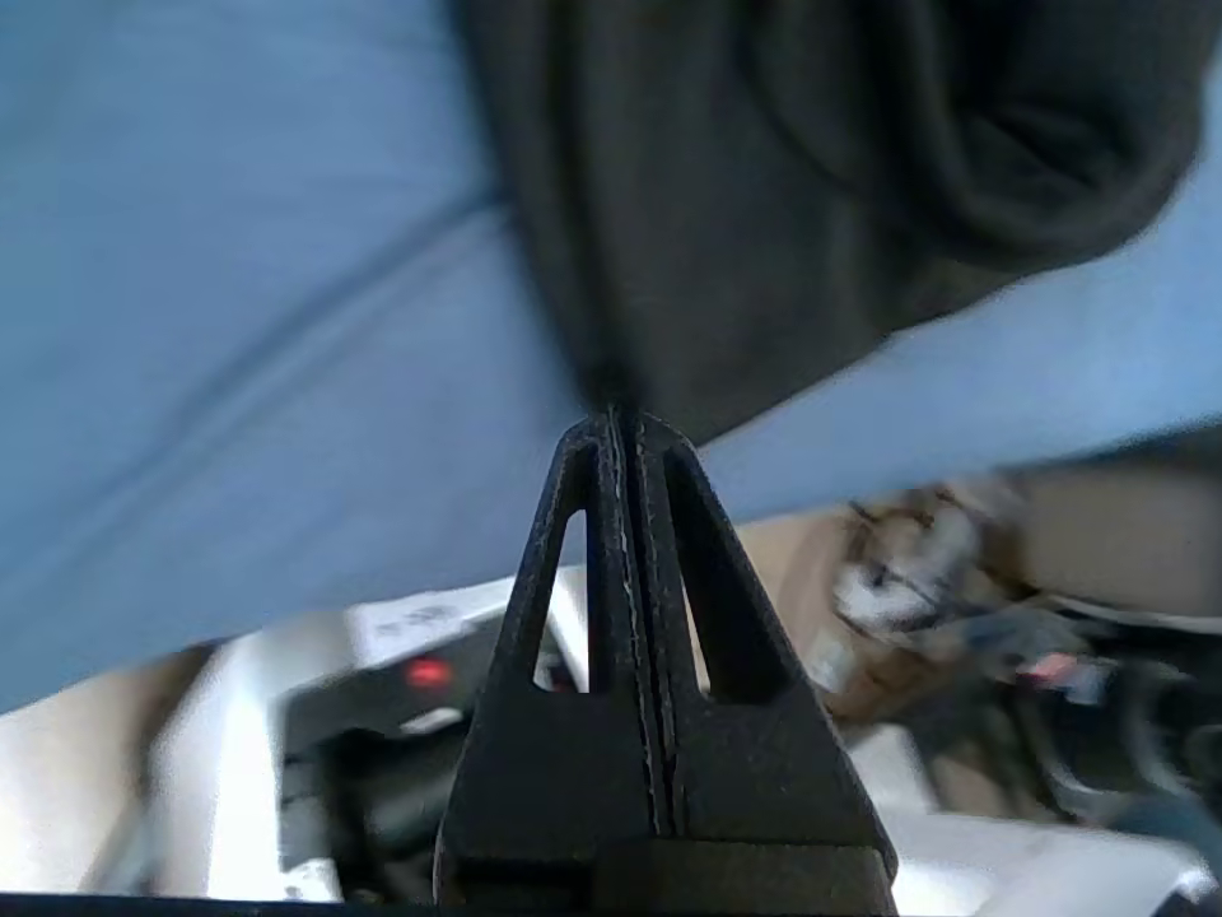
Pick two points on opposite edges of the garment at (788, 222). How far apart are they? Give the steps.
True size ≈ 27.6 cm
Endpoints: (519, 222), (1152, 222)
Size in pixels = 1152 - 519 = 633 px
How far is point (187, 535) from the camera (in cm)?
31.5
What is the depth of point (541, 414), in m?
0.38
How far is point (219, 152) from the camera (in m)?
0.30
